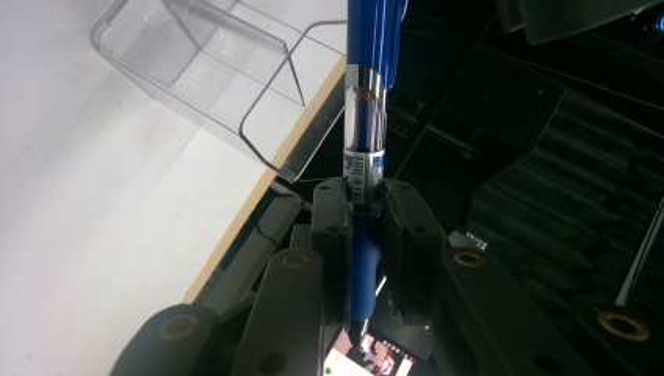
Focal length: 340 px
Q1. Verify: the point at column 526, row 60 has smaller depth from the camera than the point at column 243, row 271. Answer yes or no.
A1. No.

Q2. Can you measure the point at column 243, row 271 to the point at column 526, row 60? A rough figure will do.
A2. 7 ft.

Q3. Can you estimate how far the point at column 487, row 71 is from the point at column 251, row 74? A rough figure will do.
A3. 7 ft.

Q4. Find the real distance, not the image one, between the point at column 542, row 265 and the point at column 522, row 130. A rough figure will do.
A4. 5 ft.

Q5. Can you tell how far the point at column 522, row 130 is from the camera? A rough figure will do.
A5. 7 ft.

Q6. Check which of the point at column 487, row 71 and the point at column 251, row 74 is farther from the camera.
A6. The point at column 487, row 71.

